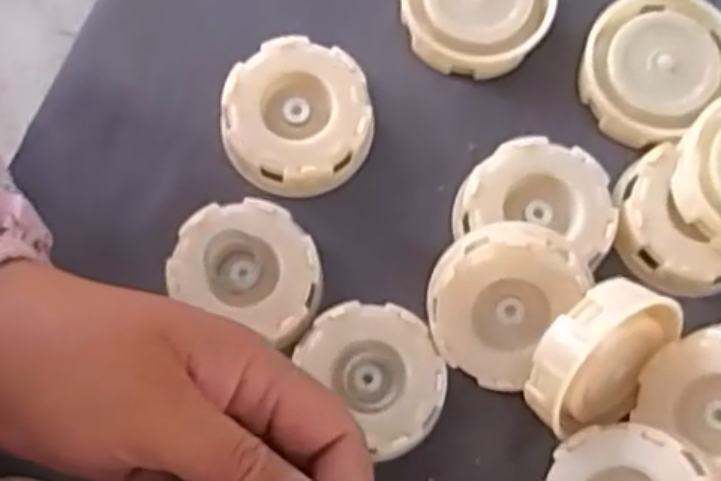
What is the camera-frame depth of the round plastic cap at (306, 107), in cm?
37.2
